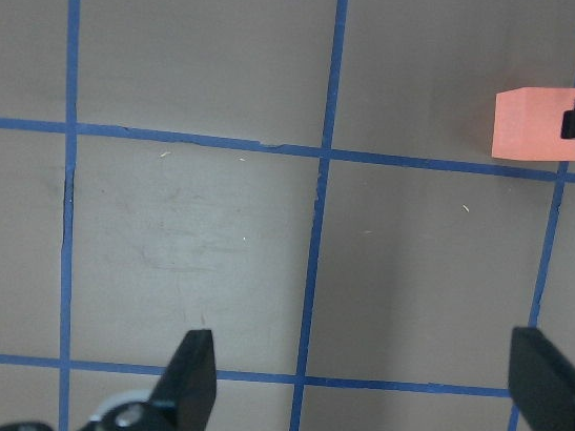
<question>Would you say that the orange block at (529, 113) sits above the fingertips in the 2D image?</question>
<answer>yes</answer>
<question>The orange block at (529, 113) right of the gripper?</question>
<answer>yes</answer>
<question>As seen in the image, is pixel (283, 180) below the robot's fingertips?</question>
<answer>no</answer>
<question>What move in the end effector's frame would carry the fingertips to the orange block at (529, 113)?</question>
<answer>15.6 cm right / 7.3 cm up / 28.7 cm forward</answer>
